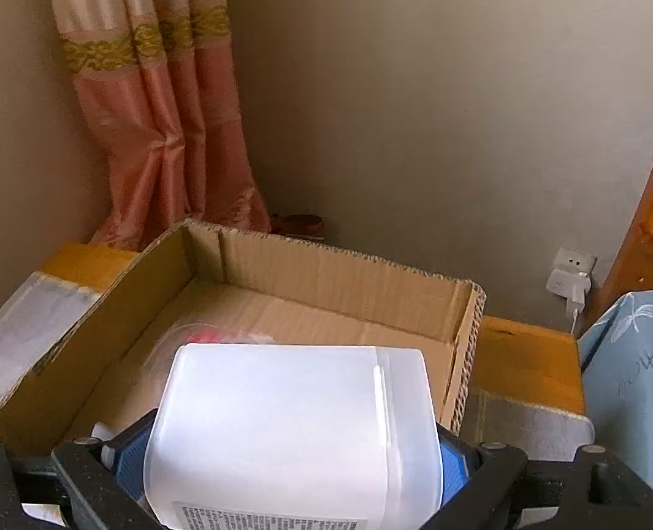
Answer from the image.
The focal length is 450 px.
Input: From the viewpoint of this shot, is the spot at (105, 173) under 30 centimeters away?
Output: No.
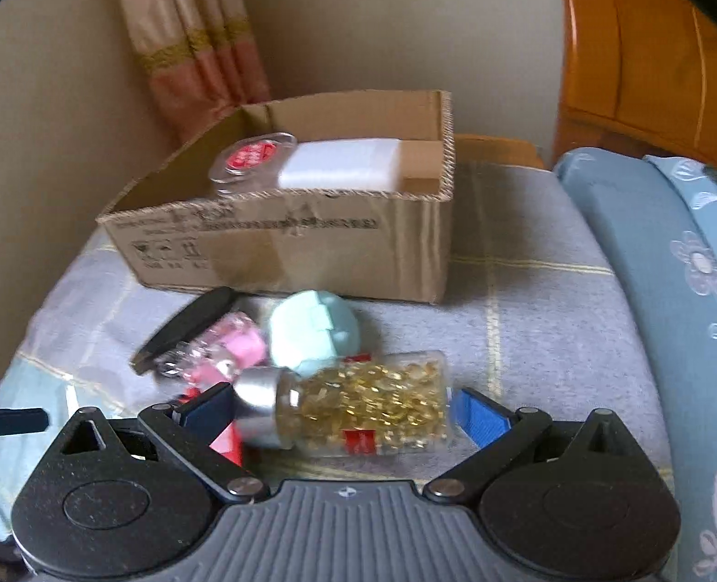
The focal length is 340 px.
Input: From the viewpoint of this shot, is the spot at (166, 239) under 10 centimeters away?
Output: No.
